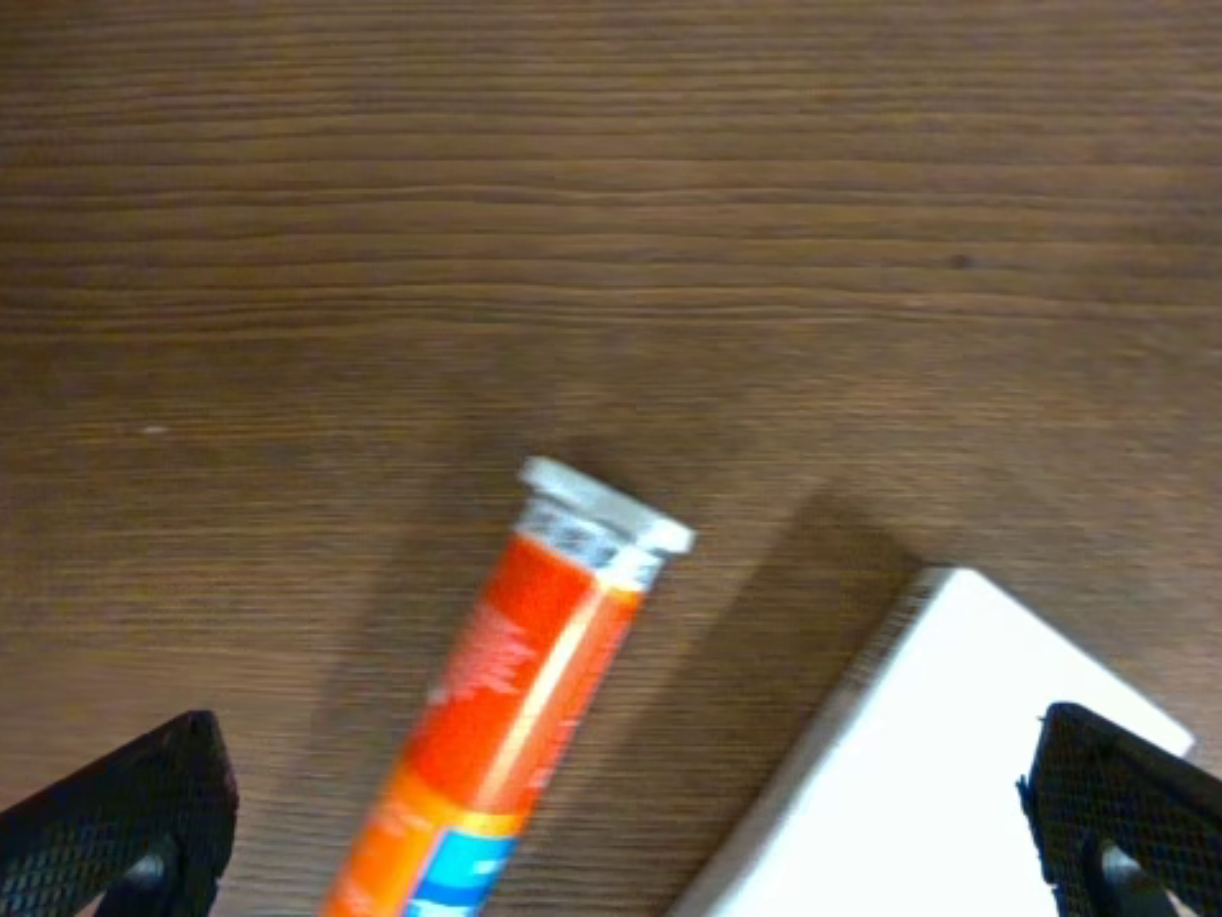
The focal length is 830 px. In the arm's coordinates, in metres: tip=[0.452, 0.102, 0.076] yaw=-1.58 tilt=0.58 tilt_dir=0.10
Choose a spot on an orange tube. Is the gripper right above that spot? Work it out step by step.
Orange tube: pixel (594, 543)
Spot straight below the gripper: (663, 660)
Gap right in the image ≈ -0.012 m
Gap up in the image ≈ 0.025 m
Image right, in the arm's axes = (cos(yaw), sin(yaw)) = (cos(-1.58), sin(-1.58)) = (-0.009, -1.000)
Image up, in the arm's axes = (-sin(yaw), cos(yaw)) = (1.000, -0.009)
Move = gap right × image right + gap up × image up = -0.012 × (-0.009, -1.000) + 0.025 × (1.000, -0.009) = (0.025, 0.012) m
New position = tip + move = (0.452, 0.102) + (0.025, 0.012) = (0.477, 0.114) m
Length of the move = √(0.025² + 0.012²) = 0.028 m
Lined up (within 0.02 m)? 0.028 ≥ 0.02, so no
